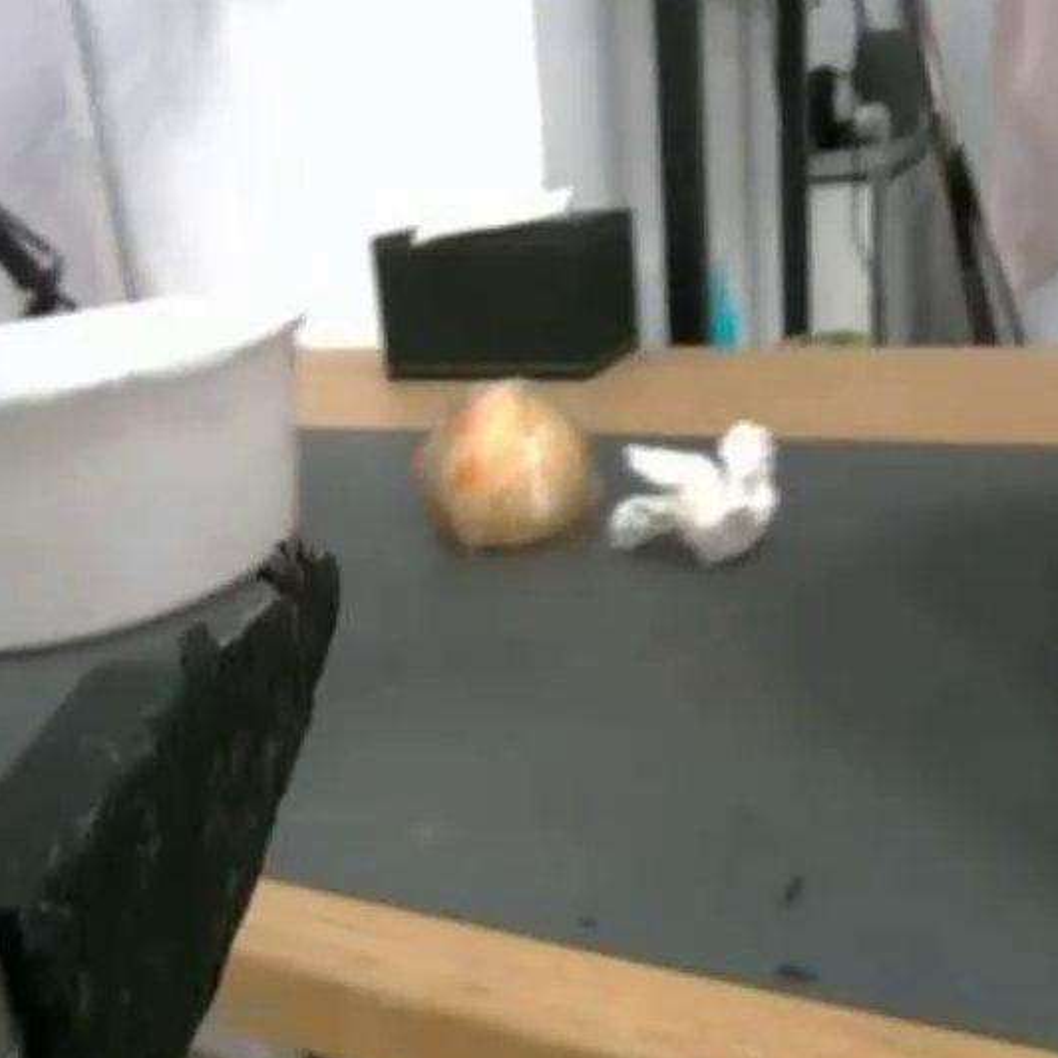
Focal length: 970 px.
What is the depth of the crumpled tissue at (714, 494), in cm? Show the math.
Actual size ≈ 8.0 cm
Endpoints: (616, 505), (778, 488)
Apparent size = sqrt((778 - 616)^2 + (505 - 488)^2) = 163 px
Distance = focal length * actual size / apparent size = 970 * 8.0 / 163 = 47.6 cm
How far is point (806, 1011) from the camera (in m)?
0.248
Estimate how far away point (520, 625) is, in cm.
42.6
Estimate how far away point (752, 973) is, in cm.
25.7
